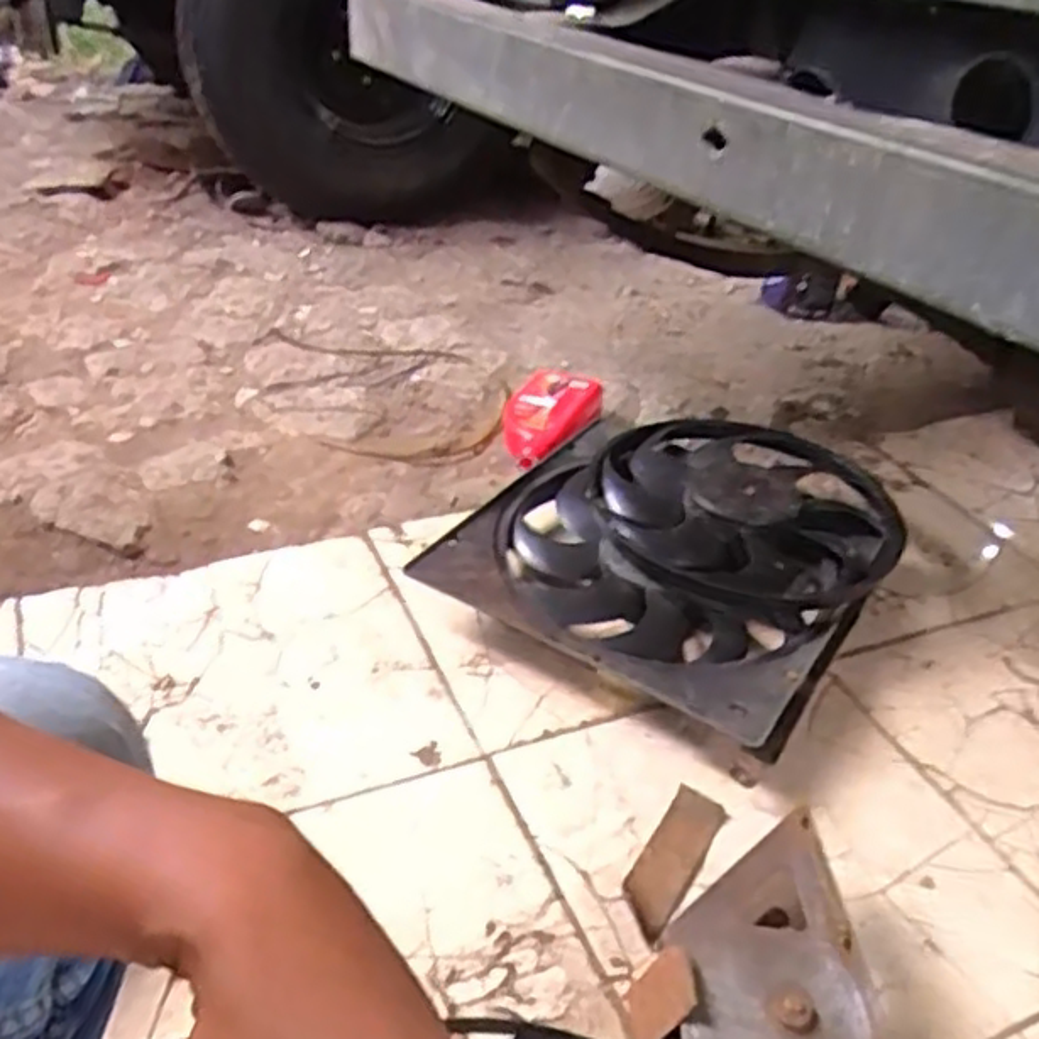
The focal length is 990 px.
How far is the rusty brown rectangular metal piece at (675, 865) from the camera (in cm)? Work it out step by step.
Opposite edges: (719, 804), (642, 933)
Physical span ~ 13.6 cm
Apparent span = sqrt((719 - 642)**2 + (933 - 804)**2) = 150 px
Distance from the camera = focal length * physical span / apparent span = 990 * 13.6 / 150 = 89.8 cm
